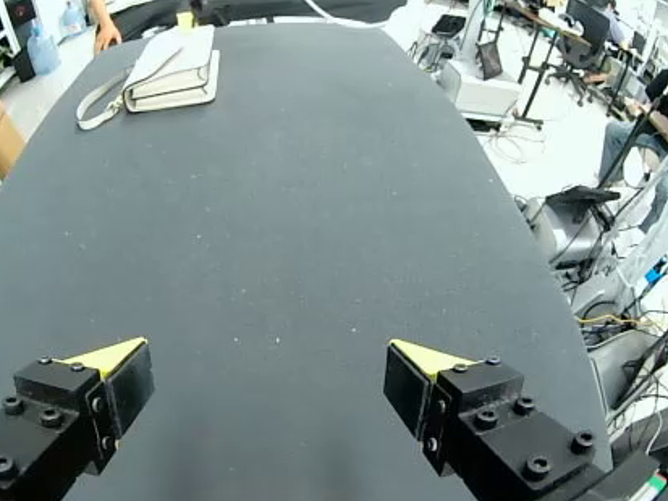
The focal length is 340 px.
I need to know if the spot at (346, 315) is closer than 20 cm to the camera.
nope
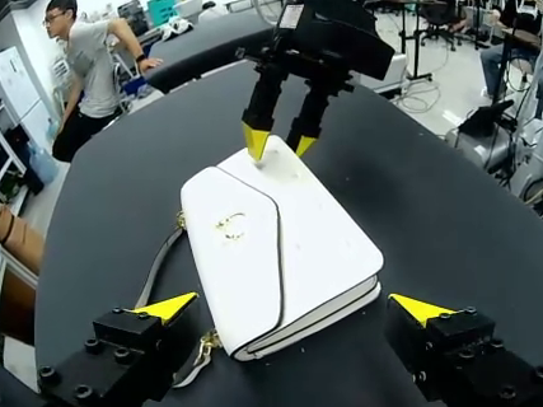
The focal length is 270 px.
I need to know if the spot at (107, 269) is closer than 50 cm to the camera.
yep
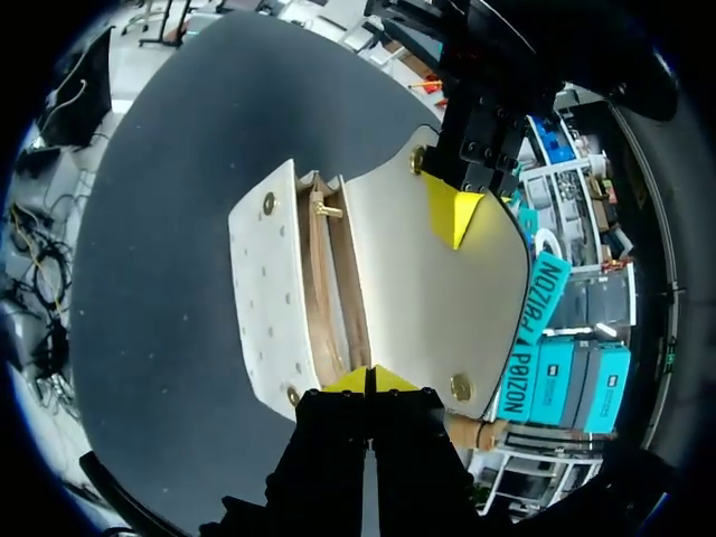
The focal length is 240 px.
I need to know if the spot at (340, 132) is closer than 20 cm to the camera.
nope
